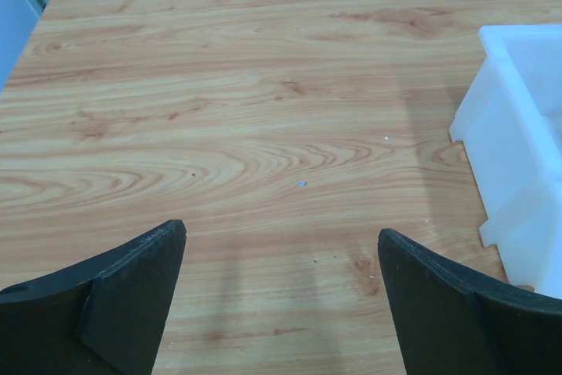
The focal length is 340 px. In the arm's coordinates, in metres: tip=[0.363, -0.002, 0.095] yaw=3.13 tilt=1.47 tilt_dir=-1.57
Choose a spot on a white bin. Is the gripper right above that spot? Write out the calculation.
White bin: pixel (531, 121)
Going straight down, the gripper lands at: (290, 291)
Error right in the picture ≈ 0.134 m
Error up in the picture ≈ 0.068 m
Picture right, in the arm's axes = (cos(yaw), sin(yaw)) = (cos(3.13), sin(3.13)) = (-1.000, 0.012)
Picture up, in the arm's axes = (-sin(yaw), cos(yaw)) = (-0.012, -1.000)
Move = error right × picture right + error up × picture up = 0.134 × (-1.000, 0.012) + 0.068 × (-0.012, -1.000) = (-0.135, -0.066) m
Goal = tip + move = (0.363, -0.002) + (-0.135, -0.066) = (0.228, -0.068) m
Length of the move = √((-0.135)² + (-0.066)²) = 0.150 m
Lined up (within 0.02 m)? 0.150 ≥ 0.02, so no
